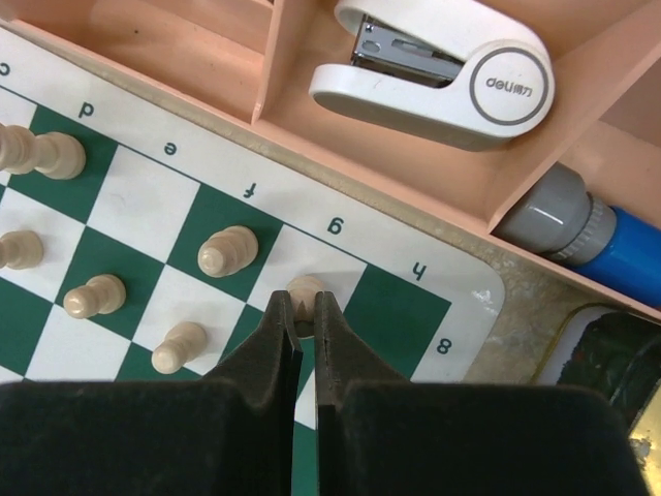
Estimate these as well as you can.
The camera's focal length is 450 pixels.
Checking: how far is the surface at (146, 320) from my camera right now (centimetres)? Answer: approximately 18.4 centimetres
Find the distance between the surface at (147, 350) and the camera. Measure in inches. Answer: approximately 7.3 inches
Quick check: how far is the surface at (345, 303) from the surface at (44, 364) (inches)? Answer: approximately 5.2 inches
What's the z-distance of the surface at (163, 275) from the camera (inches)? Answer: approximately 7.2 inches
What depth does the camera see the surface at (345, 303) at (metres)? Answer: approximately 0.183 metres
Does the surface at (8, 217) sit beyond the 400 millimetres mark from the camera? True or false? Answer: false
